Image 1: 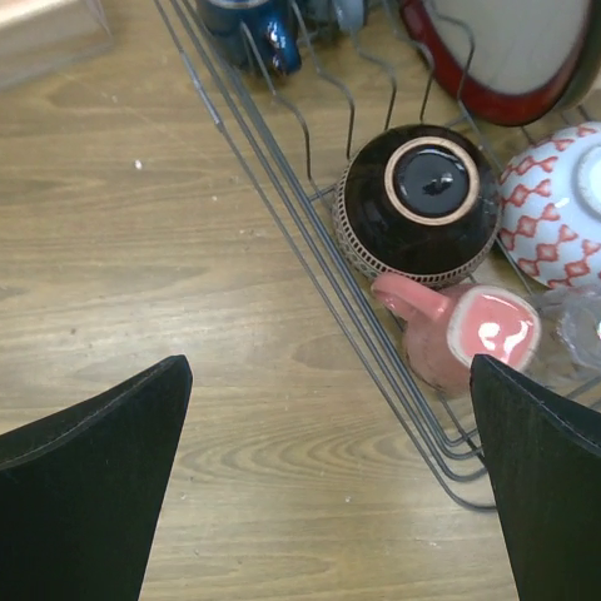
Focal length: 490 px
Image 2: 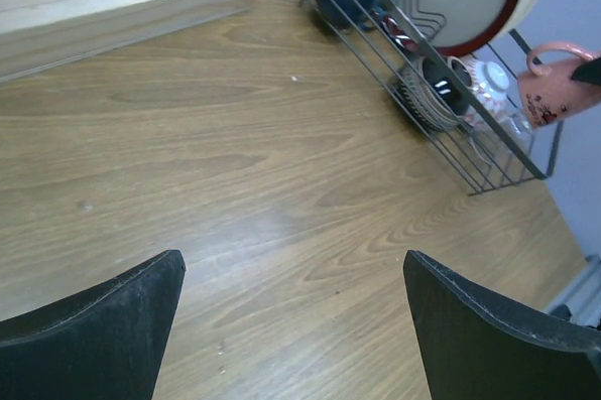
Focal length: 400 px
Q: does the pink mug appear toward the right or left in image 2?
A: right
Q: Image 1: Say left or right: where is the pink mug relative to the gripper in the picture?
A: right
